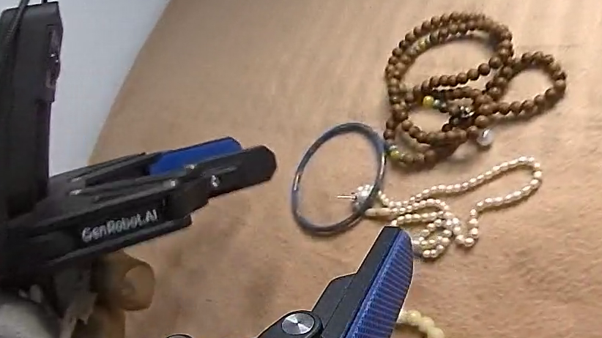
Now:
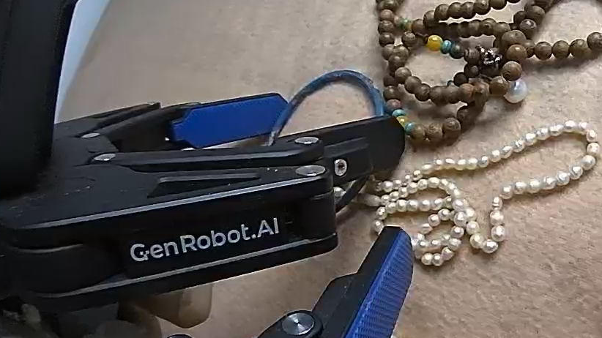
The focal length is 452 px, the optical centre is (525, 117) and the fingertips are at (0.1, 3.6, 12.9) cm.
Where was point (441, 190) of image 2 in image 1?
[436, 206]
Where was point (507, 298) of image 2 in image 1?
[480, 277]
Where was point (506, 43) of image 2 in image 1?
[478, 103]
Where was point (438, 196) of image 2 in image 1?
[433, 211]
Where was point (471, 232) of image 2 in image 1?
[456, 233]
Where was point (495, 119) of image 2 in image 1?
[472, 157]
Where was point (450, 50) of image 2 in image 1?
[438, 106]
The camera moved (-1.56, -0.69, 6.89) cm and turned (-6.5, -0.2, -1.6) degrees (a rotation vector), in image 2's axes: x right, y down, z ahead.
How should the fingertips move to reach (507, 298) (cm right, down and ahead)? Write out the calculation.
Same point in image 1: (480, 277)
Lens distortion: small
With the camera's turn undone = (480, 277) rotated by (6.5, 0.2, 1.6) degrees = (479, 220)
Parallax in y = 220 - 298 = -78 px
Pixels from centre = 220 - 117 = 103 px
Depth = (focal length * move down - pixels from centre * move ahead) / parallax = (452 * (-0.69) - 103 * 6.89) / (-78) = (-311.88 - 709.67) / (-78) = -1021.55 / (-78) = 13.1 cm
Right of the camera ~ -0.5 cm
Down from the camera ~ 5.6 cm
Offset = (right, down, depth) - fingertips = (-0.5, 5.6, 13.1) - (0.1, 3.6, 12.9) = (-0.6, 2.0, 0.2) cm
If I closed now, would that point be between the fingertips? no
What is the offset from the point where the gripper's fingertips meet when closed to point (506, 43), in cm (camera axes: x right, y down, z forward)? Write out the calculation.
Same point in image 1: (478, 103)
Lens distortion: small
With the camera's turn undone = (478, 103) rotated by (6.5, 0.2, 1.6) degrees = (480, 50)
Parallax in x = 480 - 506 = -26 px
Pixels from centre = 480 - 525 = -45 px
Depth = (focal length * move right - pixels from centre * move ahead) / parallax = (452 * (-1.56) - (-45) * 6.89) / (-26) = (-705.12 - (-310.05)) / (-26) = -395.07 / (-26) = 15.2 cm
Right of the camera = (x - centre x) * depth / focal length = (506 - 525) * 15.2 / 452 = -0.6 cm
Down from the camera = (y - centre y) * depth / focal length = (43 - 117) * 15.2 / 452 = -2.5 cm
Offset = (right, down, depth) - fingertips = (-0.6, -2.5, 15.2) - (0.1, 3.6, 12.9) = (-0.7, -6.1, 2.3) cm
If I closed now, would that point be between the fingertips? no
